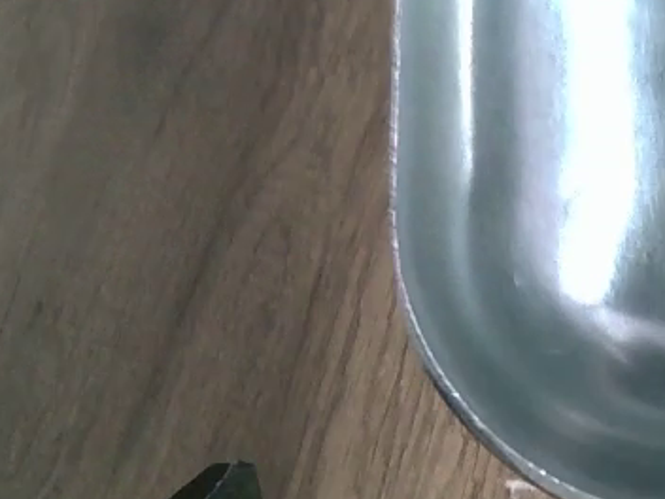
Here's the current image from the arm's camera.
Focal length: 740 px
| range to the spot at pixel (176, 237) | 30 centimetres |
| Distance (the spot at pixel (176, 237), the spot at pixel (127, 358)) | 5 centimetres |
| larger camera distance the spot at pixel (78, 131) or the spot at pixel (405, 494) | the spot at pixel (78, 131) |
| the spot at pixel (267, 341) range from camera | 28 centimetres |
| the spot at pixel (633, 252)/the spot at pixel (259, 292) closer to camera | the spot at pixel (633, 252) |
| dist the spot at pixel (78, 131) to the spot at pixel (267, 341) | 13 centimetres |
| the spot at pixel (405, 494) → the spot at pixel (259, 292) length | 9 centimetres |
